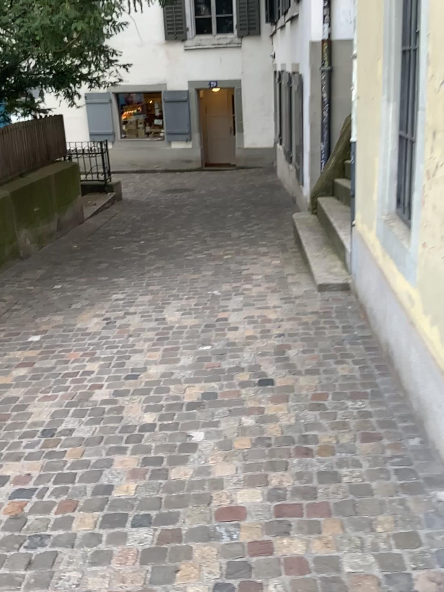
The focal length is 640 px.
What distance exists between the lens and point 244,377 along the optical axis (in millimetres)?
3671

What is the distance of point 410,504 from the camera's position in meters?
2.41

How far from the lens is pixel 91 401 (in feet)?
11.6

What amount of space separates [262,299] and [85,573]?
295cm

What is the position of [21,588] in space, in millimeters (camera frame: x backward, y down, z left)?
(-2193, 974, 668)

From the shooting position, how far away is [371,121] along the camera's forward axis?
3.86 meters

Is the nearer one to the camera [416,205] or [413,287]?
[416,205]

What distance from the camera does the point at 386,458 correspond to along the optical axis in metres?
2.71

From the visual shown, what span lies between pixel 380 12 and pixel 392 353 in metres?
1.92

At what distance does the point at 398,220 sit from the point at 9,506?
104 inches

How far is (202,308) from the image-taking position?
16.1 feet

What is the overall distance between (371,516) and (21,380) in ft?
7.68

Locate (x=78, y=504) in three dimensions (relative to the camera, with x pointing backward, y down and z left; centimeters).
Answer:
(-262, 83, 57)

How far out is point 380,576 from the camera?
207 centimetres

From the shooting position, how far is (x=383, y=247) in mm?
3881

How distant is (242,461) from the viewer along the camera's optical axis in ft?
9.21

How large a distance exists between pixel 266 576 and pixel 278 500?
413 mm

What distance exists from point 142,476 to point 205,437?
0.39 meters

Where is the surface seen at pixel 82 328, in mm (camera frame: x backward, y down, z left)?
(-4731, 242, 1028)
